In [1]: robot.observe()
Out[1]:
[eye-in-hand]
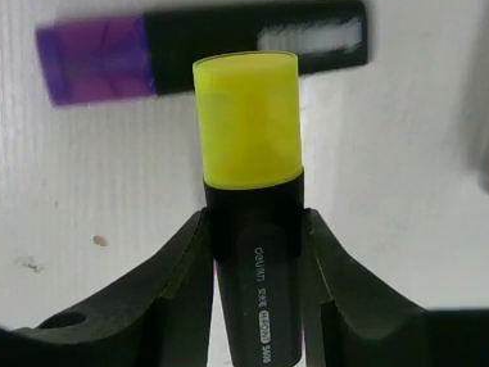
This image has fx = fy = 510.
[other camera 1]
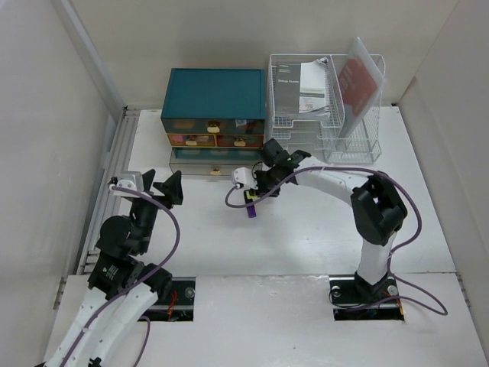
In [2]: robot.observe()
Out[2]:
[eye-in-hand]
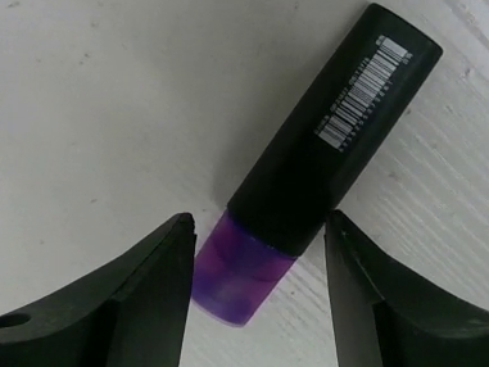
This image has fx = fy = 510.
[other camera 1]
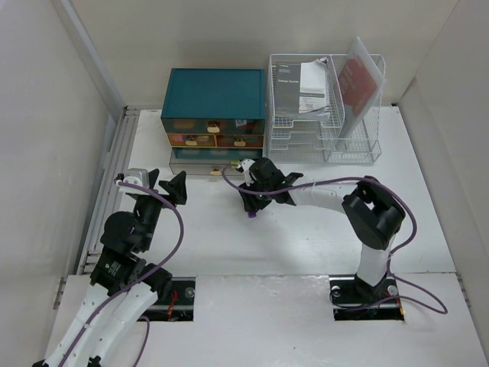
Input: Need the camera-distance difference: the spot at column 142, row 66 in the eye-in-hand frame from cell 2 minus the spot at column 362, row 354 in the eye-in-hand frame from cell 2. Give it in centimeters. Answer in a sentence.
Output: That's about 7.1 centimetres.
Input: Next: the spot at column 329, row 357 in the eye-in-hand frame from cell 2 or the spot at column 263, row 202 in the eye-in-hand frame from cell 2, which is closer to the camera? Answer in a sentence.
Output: The spot at column 263, row 202 in the eye-in-hand frame from cell 2 is closest.
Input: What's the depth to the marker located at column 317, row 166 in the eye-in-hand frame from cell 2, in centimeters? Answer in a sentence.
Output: It's about 13.9 centimetres away.
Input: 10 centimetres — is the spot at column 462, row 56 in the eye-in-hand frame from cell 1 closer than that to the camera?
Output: Nope.
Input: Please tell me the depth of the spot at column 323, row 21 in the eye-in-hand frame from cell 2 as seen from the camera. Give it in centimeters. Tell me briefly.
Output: About 14.2 centimetres.
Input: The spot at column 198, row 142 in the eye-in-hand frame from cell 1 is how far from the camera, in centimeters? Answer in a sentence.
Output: It's about 18.6 centimetres away.
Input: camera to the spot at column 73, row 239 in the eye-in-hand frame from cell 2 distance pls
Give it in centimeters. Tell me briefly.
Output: 18.7 centimetres from the camera.
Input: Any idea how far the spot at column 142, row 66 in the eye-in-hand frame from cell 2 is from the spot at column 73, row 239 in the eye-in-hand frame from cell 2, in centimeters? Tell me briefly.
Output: Just about 6.9 centimetres.
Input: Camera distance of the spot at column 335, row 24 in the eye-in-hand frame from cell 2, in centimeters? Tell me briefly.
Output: Depth: 14.1 centimetres.
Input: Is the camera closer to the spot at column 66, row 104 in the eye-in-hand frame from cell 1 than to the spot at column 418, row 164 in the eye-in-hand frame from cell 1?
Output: Yep.
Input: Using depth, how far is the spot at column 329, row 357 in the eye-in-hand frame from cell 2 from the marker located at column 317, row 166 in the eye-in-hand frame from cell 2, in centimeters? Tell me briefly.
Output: 7.3 centimetres or so.
